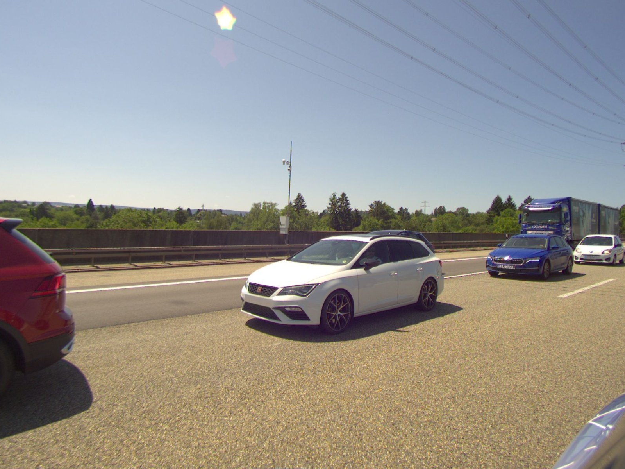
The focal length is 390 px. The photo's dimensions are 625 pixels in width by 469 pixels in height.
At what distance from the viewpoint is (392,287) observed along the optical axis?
6661 millimetres

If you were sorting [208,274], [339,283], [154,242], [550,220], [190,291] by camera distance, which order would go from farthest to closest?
[550,220] > [154,242] > [208,274] > [190,291] > [339,283]

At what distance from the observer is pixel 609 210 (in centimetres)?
3509

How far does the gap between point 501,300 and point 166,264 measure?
11.7 metres

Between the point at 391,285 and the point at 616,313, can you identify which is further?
the point at 616,313

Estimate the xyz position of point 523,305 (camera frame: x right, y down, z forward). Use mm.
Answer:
(4319, 1398, 8269)

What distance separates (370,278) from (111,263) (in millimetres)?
11908

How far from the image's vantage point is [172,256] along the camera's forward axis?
1659 cm

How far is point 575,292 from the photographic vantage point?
10.1 meters

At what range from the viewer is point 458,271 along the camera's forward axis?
49.4 feet

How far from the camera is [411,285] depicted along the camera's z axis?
7.11 m

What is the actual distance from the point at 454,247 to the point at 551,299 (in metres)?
23.9

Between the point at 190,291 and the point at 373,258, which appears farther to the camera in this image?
the point at 190,291

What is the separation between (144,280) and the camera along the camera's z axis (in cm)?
1094

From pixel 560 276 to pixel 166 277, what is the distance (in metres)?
13.0

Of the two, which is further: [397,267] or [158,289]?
[158,289]

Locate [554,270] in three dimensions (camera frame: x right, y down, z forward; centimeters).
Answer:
(798, 114, 1338)

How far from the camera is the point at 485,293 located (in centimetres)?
975

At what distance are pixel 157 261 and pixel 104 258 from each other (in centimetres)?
196

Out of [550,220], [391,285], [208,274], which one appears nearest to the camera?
[391,285]

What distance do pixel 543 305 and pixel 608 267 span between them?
12.2 meters

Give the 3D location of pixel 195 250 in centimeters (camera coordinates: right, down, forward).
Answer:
(-495, 66, 1610)

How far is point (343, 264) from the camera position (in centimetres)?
603
